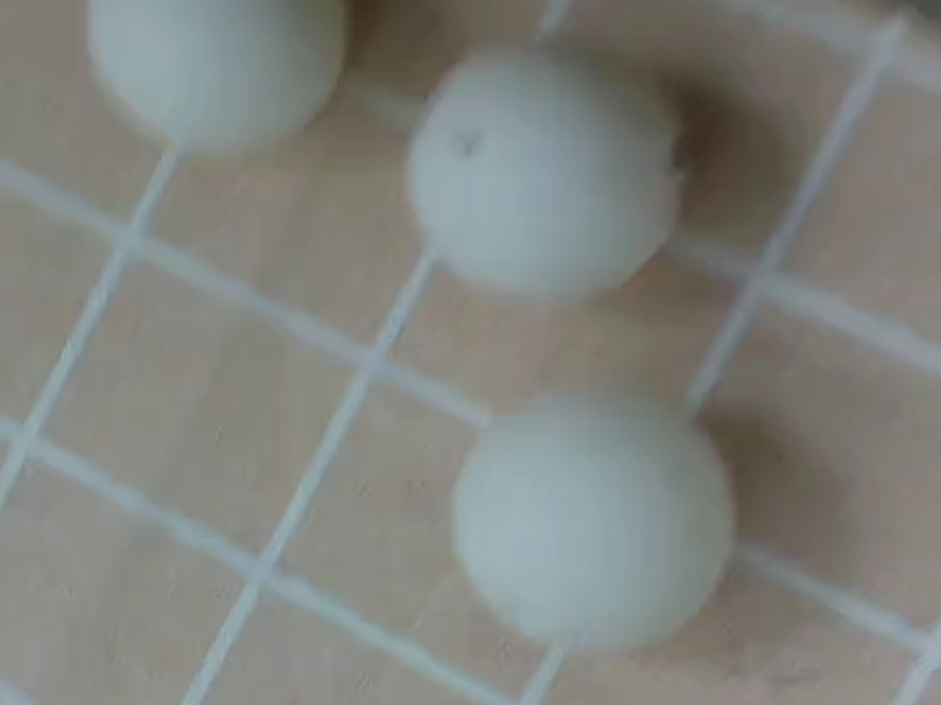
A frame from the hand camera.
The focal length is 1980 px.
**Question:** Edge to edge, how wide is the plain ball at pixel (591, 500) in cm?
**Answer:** 3.9 cm

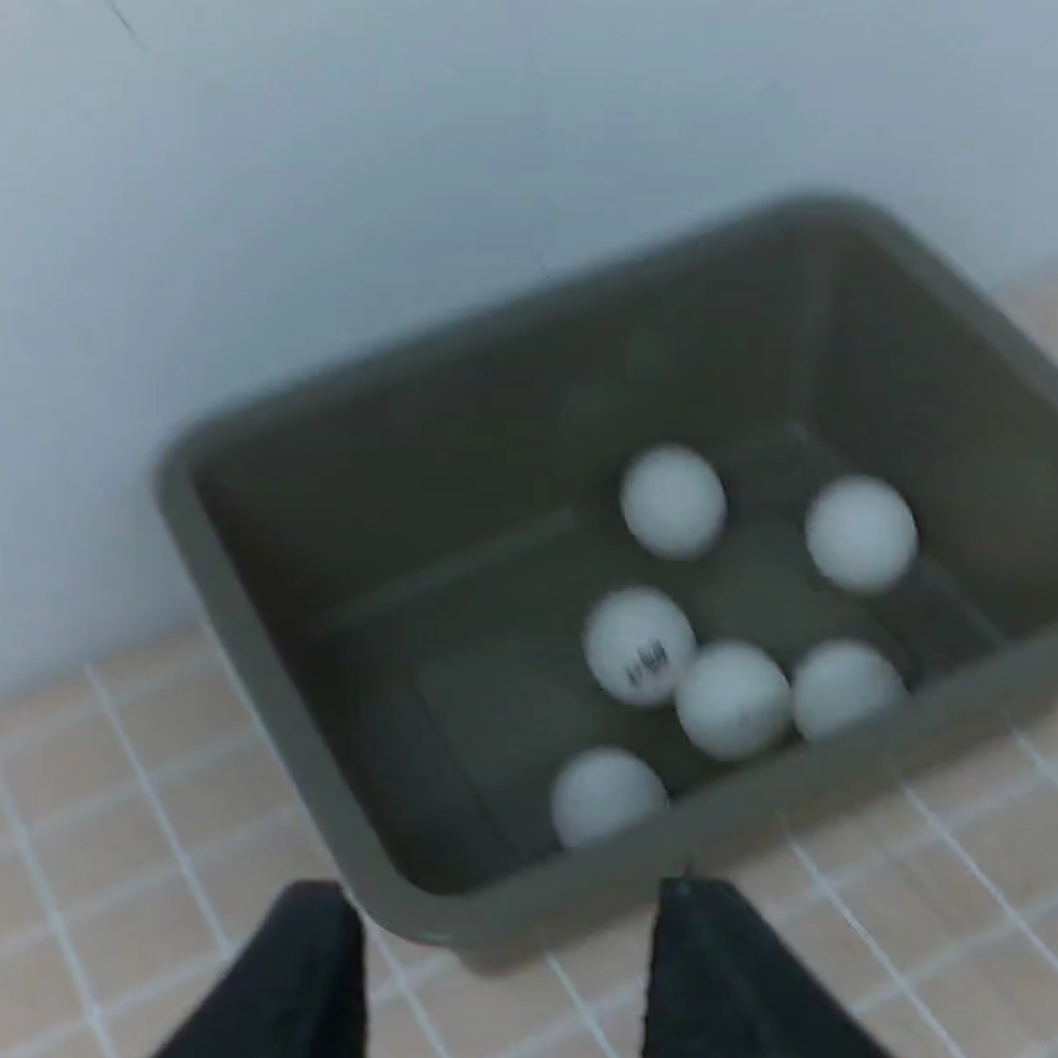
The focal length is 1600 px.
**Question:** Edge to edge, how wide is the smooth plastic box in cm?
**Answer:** 30.9 cm

